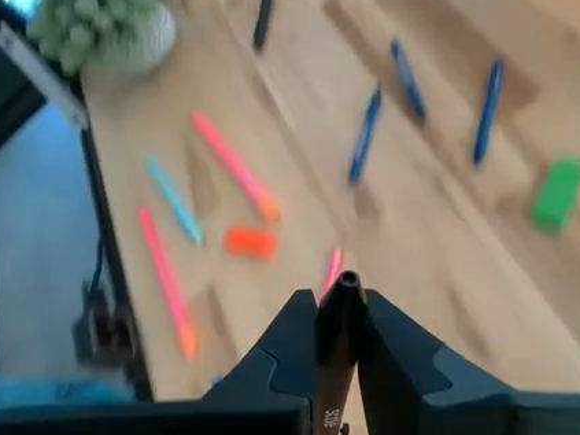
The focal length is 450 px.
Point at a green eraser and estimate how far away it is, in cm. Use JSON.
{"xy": [558, 192], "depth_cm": 29.3}
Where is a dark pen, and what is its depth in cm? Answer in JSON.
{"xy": [396, 50], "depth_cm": 39.2}
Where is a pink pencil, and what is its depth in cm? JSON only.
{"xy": [187, 334], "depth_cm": 40.1}
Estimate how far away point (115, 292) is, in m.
0.459
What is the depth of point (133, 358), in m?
0.410
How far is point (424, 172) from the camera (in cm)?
34.6
